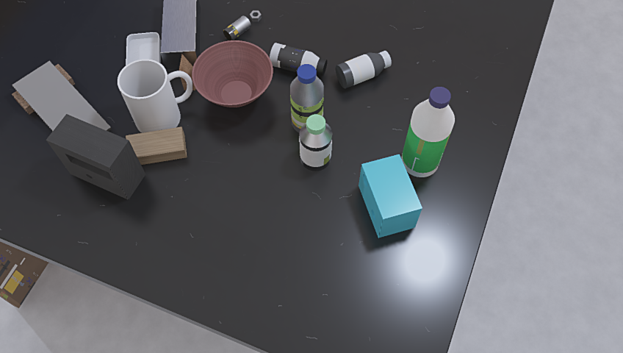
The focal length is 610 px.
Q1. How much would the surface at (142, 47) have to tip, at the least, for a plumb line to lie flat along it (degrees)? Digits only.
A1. 90

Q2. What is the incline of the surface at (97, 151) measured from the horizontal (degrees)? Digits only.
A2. 0

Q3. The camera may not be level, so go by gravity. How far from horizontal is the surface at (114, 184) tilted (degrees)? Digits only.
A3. 90

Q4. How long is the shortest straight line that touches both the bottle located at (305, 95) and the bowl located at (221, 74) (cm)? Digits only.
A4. 4

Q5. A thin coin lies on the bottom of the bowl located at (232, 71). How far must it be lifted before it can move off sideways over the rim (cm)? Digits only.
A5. 6

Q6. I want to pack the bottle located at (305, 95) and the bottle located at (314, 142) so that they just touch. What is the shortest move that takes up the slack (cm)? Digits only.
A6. 2

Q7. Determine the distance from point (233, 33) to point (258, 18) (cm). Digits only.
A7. 7

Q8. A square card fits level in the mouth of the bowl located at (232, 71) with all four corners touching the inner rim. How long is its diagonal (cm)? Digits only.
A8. 13

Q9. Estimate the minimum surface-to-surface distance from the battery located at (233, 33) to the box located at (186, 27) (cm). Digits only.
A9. 5

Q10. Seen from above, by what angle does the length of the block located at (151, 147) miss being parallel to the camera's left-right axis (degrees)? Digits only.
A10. 11

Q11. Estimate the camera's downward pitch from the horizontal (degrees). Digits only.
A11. 62

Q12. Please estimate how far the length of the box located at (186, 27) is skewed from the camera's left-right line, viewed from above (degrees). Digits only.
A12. 86

